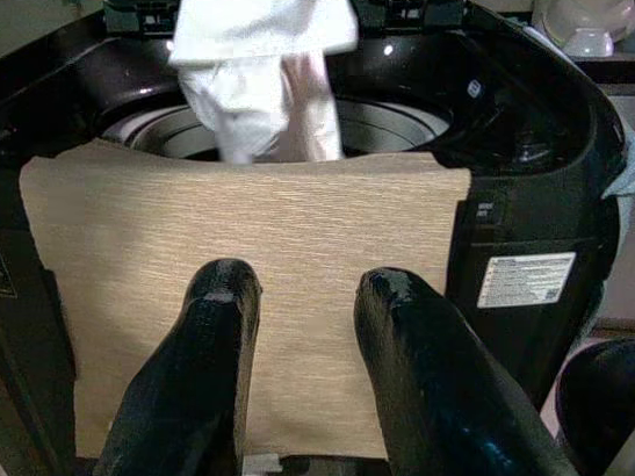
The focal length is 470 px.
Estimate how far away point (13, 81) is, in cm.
51.4
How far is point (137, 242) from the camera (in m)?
0.375
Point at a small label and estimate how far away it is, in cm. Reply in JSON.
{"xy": [529, 280], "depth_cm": 36.3}
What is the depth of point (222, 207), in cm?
35.0
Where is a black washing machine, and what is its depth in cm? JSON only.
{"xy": [445, 79], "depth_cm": 59.0}
